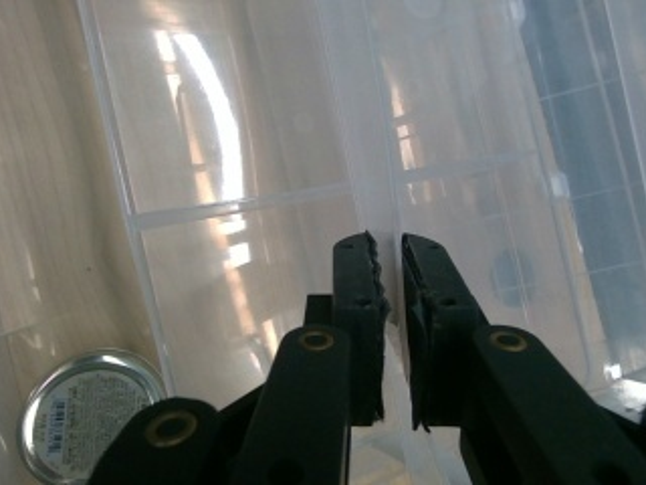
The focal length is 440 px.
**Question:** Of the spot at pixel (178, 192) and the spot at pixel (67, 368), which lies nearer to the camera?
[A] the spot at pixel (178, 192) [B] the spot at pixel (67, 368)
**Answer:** B

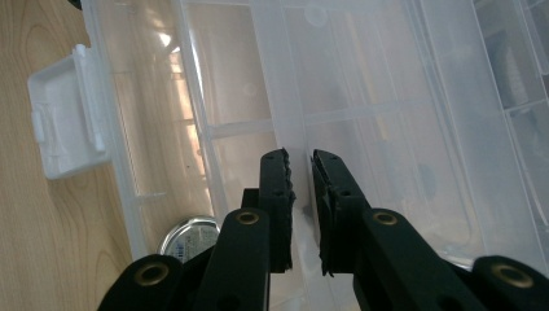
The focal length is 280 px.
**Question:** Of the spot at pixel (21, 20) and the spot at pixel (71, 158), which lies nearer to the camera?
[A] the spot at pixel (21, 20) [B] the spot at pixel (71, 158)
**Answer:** B

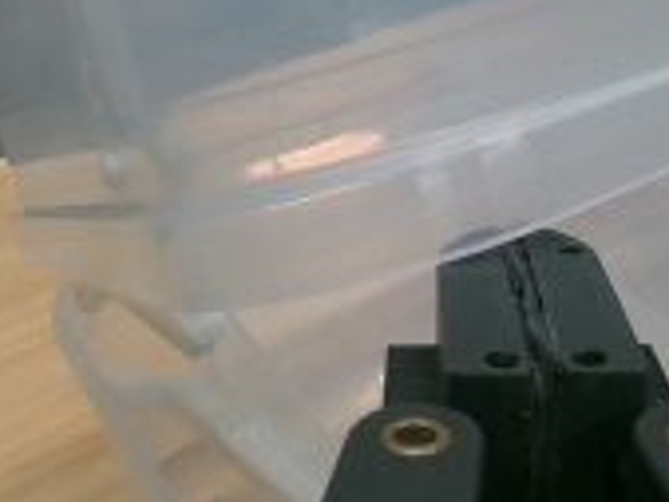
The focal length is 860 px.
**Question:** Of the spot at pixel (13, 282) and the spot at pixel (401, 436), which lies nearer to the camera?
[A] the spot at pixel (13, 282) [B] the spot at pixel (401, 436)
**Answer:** B

